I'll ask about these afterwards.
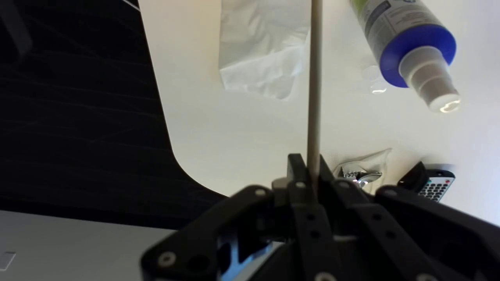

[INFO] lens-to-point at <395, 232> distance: 9 cm.
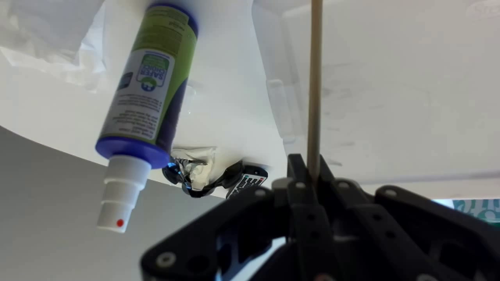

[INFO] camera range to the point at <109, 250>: 157 cm.
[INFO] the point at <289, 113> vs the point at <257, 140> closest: The point at <289, 113>.
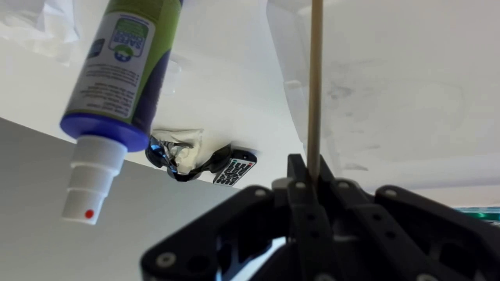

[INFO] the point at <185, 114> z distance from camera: 44 cm.
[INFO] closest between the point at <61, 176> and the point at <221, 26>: The point at <221, 26>.
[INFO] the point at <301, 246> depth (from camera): 8 cm.
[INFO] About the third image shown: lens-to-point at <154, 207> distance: 172 cm.
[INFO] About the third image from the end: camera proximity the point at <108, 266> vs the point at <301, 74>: The point at <301, 74>.
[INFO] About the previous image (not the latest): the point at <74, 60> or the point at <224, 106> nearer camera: The point at <74, 60>.
